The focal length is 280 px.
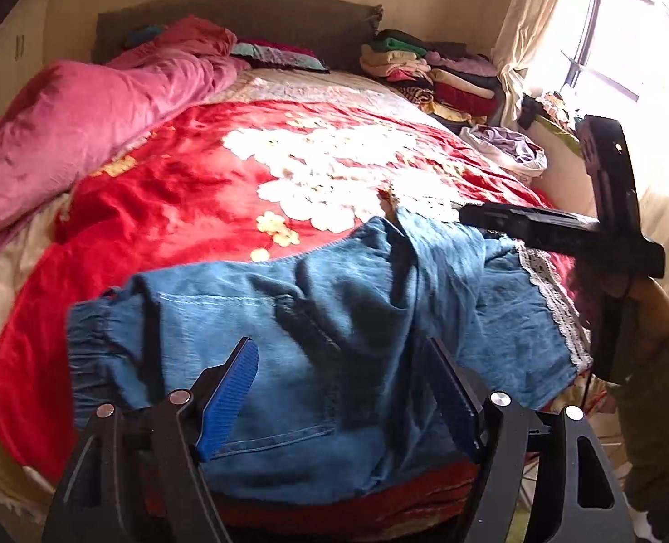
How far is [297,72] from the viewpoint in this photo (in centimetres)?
124.6

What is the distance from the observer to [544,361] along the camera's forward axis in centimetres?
21.9

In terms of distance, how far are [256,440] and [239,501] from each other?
0.042 meters

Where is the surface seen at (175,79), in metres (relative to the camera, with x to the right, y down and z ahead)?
(-0.394, -0.476, 0.483)

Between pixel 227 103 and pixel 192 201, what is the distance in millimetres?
475

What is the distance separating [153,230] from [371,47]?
6.805 feet

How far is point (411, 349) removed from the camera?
19.3 centimetres

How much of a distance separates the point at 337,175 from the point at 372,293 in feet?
0.707

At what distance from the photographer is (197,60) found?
0.627m

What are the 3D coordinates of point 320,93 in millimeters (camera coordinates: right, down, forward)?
(-50, -640, 855)

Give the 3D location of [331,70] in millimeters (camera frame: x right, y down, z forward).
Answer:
(-26, -1378, 1551)

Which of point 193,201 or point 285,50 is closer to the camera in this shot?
point 193,201

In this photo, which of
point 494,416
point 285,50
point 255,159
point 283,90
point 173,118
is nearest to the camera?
point 494,416

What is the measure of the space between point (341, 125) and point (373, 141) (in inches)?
4.20

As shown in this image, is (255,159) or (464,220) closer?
(464,220)

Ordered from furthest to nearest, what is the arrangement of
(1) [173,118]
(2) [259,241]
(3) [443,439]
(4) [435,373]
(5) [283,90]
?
1. (5) [283,90]
2. (1) [173,118]
3. (2) [259,241]
4. (3) [443,439]
5. (4) [435,373]

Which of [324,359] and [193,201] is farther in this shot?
[193,201]

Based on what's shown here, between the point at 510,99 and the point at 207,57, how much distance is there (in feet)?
6.197

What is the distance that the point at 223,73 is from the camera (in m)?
0.762

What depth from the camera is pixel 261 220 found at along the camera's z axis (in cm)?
27.2

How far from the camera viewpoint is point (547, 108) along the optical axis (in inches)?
50.60

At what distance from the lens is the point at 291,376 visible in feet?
0.554

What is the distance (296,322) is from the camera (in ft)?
0.618
